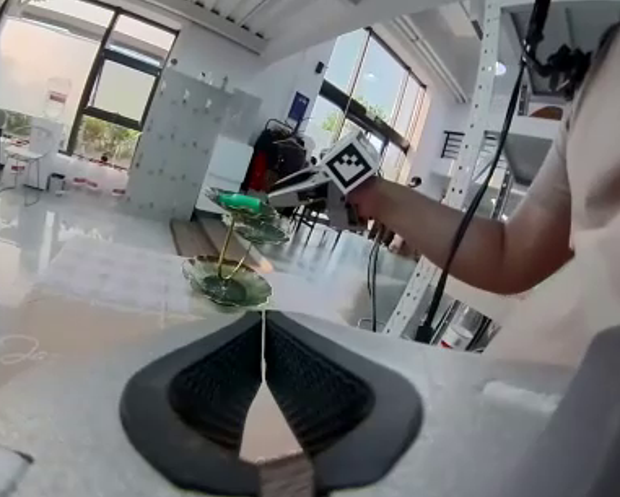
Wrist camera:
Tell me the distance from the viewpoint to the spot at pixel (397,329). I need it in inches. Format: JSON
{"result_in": 27.6}
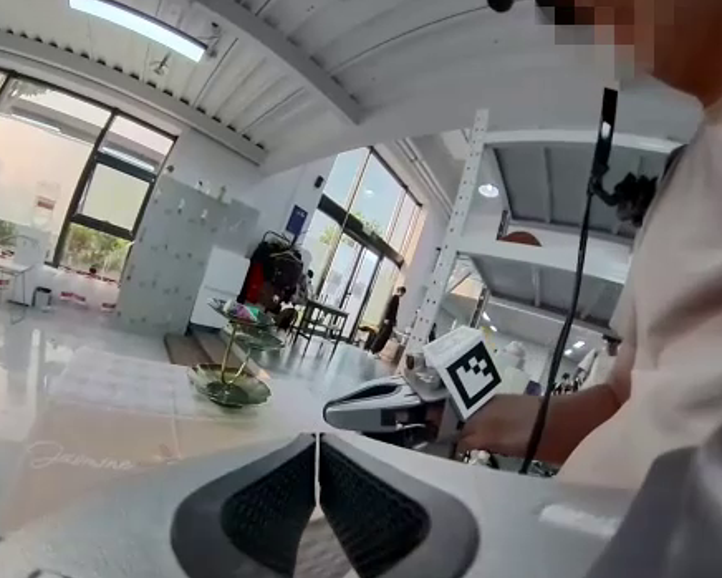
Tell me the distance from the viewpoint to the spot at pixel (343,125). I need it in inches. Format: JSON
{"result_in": 90.6}
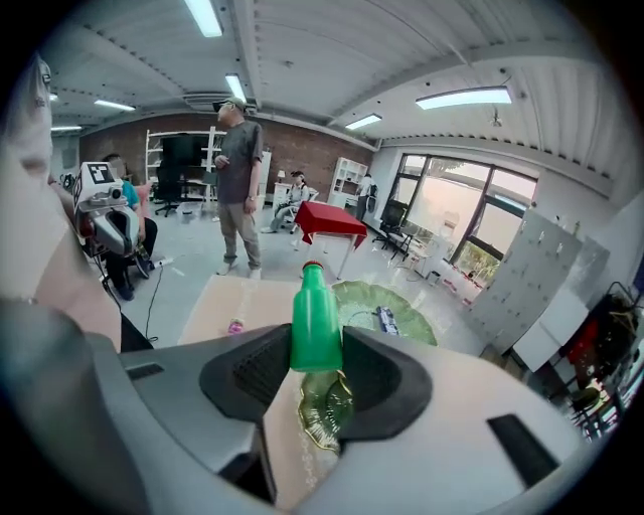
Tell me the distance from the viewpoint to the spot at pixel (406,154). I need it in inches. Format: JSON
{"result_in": 144.6}
